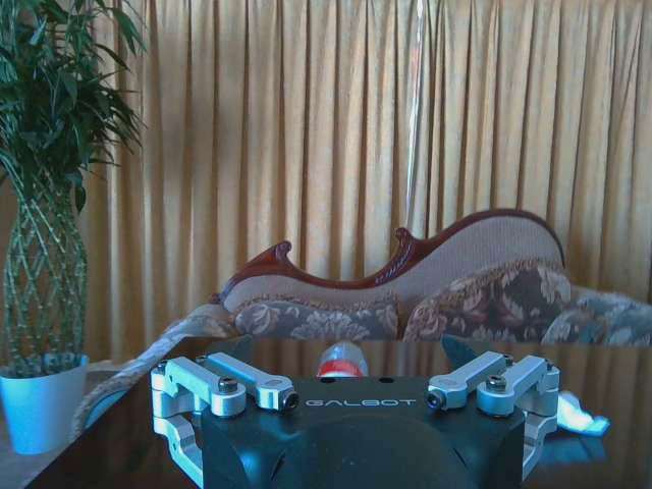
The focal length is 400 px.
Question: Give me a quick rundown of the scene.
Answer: The gripper, marked GALBOT, is over a dark glossy tabletop, with a clear and red item just beyond it and something white and blue to the right. Behind the table is a carved-wood sofa with floral cushions, backed by long tan curtains. A tall potted plant stands on the left.

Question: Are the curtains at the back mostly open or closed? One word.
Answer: Closed

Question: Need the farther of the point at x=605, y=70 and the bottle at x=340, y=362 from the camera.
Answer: the point at x=605, y=70

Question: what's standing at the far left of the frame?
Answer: It's a tall green plant with woven, lattice-like stems in a pale pot.

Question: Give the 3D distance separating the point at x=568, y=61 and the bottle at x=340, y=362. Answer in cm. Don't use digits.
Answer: two hundred seventy-five centimetres

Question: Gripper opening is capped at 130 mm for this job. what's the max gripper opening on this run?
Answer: 130 mm

